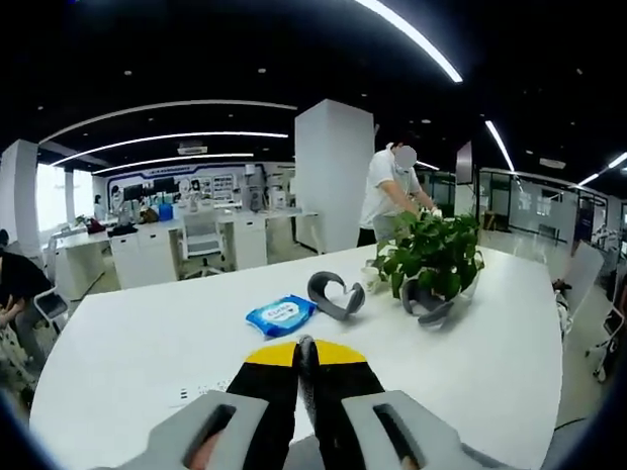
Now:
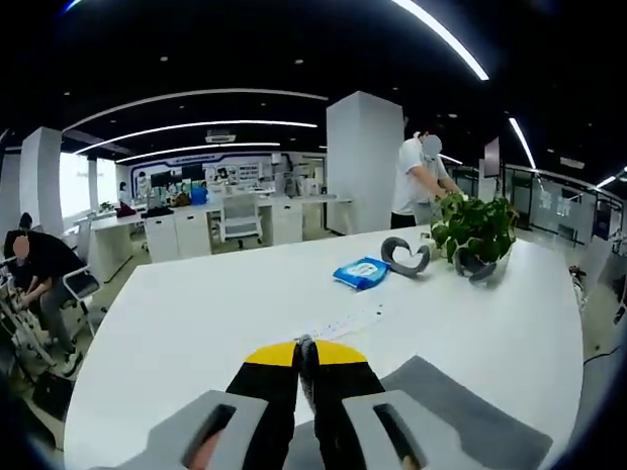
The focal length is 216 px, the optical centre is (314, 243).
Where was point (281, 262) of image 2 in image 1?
[206, 297]
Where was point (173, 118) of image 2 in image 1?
[144, 130]
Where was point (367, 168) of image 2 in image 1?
[334, 179]
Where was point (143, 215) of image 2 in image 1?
[109, 234]
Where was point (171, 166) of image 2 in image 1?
[146, 178]
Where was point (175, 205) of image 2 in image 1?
[142, 222]
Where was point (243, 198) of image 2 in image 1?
[204, 216]
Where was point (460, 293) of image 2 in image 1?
[399, 343]
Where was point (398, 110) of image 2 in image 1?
[369, 118]
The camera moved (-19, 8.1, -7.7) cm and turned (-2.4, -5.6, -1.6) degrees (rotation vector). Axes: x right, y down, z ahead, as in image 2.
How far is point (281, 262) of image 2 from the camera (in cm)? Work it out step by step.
In image 1: (206, 297)
Lens distortion: too large to triangulate
Estimated depth ≈ 77.5 cm
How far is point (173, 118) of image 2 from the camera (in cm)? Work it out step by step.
In image 1: (144, 130)
Lens distortion: too large to triangulate
Estimated depth ≈ 350.5 cm
